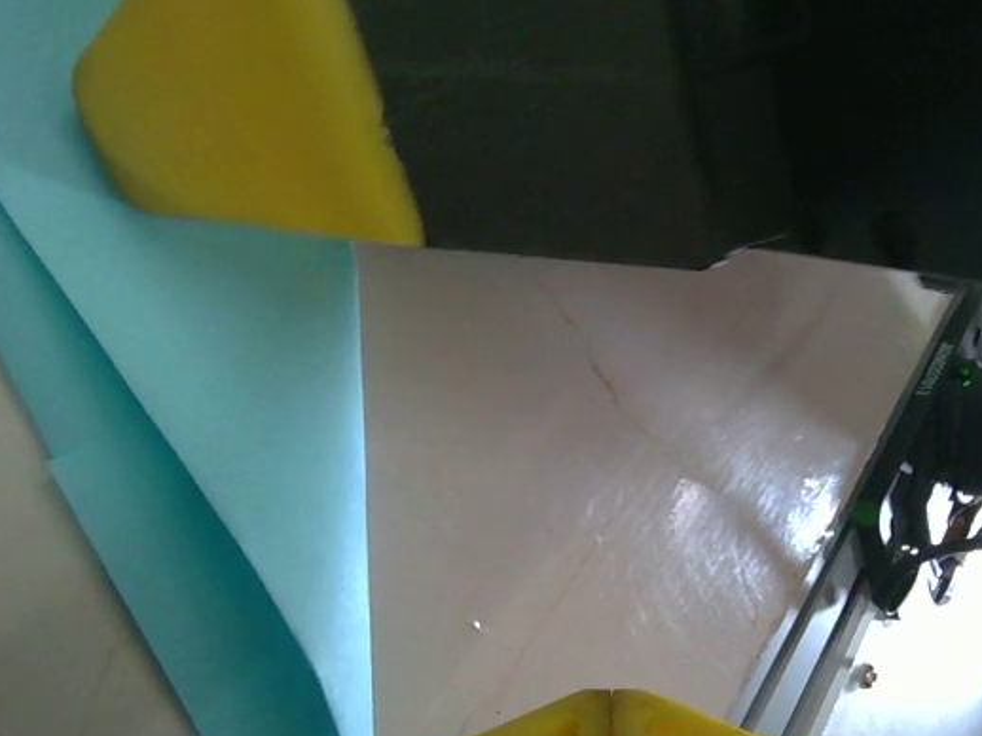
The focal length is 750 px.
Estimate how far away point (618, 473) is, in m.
0.176
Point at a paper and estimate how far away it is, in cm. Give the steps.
Location: (179, 357)
Endpoints: (41, 429), (361, 419)
Size in pixels = sqrt((361 - 41)**2 + (429 - 419)**2) = 320 px
Real size ~ 4.3 cm
Distance from the camera = focal length * real size / size in pixels = 750 * 4.3 / 320 = 10.1 cm
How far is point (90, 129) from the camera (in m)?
0.085
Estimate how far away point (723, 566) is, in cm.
21.9
